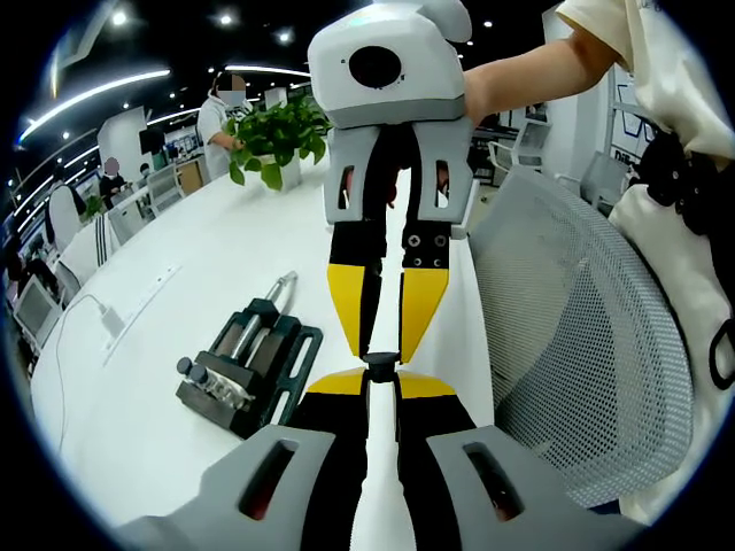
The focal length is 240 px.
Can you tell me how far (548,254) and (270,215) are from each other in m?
0.575

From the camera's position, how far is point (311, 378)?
221 millimetres

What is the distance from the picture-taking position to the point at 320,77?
82 mm

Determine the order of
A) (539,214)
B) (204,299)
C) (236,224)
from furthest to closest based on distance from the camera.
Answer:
(236,224)
(204,299)
(539,214)

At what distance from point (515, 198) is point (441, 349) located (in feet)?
0.810

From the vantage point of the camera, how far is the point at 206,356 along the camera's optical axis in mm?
186

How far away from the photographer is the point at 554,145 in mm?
1405

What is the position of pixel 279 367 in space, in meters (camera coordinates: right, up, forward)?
(-0.097, -0.101, 0.215)

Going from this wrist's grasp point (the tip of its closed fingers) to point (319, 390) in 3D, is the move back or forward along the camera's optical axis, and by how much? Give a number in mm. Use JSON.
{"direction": "back", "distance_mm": 35}

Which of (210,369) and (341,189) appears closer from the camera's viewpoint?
(341,189)

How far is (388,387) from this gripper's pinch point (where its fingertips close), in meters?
0.110

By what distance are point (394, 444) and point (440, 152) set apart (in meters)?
0.215

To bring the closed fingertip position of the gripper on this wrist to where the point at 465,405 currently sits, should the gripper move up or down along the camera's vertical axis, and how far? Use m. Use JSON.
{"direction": "down", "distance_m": 0.070}

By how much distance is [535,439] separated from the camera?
0.140 meters

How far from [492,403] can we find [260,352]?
0.764 feet

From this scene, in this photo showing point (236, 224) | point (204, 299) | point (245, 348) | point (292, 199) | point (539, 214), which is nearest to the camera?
point (245, 348)

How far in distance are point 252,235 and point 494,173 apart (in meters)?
2.884

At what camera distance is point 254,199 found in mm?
678

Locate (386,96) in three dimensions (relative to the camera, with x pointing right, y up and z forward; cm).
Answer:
(0.5, 7.9, 9.3)

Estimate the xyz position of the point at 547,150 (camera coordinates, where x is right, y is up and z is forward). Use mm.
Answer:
(1455, 994, 1519)

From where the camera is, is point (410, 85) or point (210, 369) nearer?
point (410, 85)

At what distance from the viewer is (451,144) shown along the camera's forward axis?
0.358 feet

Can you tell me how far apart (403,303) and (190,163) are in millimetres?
5234

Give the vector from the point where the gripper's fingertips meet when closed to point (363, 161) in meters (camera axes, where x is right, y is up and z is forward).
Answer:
(-0.011, 0.115, 0.005)

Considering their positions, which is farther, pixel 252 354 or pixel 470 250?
pixel 470 250

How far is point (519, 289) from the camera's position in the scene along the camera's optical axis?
25.9cm

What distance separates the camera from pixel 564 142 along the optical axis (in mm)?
1260
